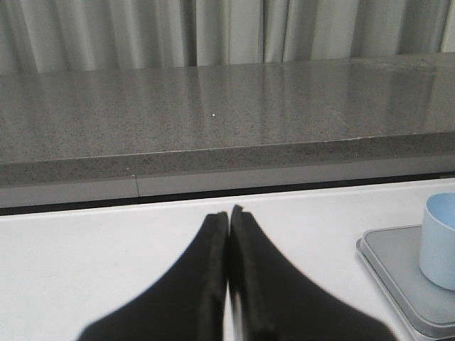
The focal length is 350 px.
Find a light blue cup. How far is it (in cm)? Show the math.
Pixel: (438, 226)
Endpoints: (437, 194), (437, 283)
Size in pixels = 283 - 194 = 89 px
Real size ≈ 9.3 cm
Distance = focal length · real size / size in pixels = 350 · 9.3 / 89 = 36.6 cm
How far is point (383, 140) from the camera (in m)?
0.578
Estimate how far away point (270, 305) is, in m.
0.065
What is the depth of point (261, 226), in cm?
52.4
